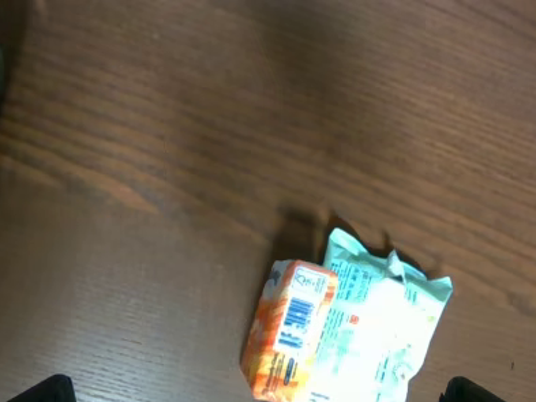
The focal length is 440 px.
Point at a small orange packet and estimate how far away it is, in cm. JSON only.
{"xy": [300, 286], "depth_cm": 23.1}
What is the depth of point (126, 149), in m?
0.274
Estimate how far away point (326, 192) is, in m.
0.290
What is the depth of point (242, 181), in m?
0.283
